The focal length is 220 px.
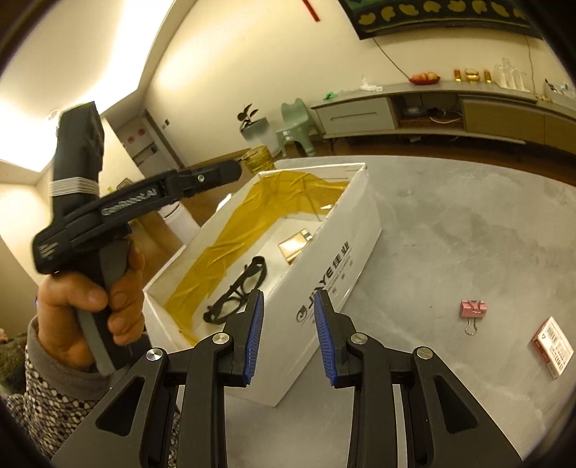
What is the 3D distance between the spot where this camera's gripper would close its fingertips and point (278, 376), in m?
0.126

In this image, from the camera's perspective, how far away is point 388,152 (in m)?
1.392

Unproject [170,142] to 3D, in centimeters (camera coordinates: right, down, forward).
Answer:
(-260.1, -216.1, 419.6)

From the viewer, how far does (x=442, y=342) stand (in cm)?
17.1

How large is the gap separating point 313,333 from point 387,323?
3.41 inches

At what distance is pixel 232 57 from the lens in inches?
70.44

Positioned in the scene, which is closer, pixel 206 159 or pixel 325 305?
pixel 325 305

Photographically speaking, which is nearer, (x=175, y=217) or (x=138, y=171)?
(x=175, y=217)

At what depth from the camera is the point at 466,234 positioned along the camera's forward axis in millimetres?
239

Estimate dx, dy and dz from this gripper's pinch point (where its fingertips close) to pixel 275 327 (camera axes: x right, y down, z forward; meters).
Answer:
(-0.009, 0.040, 0.052)

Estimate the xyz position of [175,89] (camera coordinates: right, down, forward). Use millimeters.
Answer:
(-1802, -2433, 2727)

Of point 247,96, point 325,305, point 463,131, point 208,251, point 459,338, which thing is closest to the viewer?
point 325,305

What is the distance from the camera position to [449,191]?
0.308 meters

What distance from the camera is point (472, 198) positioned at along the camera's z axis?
0.270 m

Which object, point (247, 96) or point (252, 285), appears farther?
point (247, 96)

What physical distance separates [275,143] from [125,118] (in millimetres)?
4353

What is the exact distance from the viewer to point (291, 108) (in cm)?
181.3

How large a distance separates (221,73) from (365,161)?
100.48 inches

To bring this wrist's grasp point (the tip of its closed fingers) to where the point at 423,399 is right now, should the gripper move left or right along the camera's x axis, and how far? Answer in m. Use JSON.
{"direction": "right", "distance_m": 0.040}

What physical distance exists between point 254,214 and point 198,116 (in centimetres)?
343.0

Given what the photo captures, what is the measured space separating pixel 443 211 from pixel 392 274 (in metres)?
0.145

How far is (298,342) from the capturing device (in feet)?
0.686

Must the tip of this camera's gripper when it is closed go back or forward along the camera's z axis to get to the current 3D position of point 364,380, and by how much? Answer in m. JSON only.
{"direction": "back", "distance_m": 0.073}

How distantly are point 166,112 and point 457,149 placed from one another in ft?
15.013

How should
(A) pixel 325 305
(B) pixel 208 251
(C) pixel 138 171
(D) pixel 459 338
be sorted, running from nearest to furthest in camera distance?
(A) pixel 325 305
(D) pixel 459 338
(B) pixel 208 251
(C) pixel 138 171

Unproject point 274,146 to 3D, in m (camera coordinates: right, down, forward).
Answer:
(-0.119, -0.977, 2.245)

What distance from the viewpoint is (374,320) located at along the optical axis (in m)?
0.233
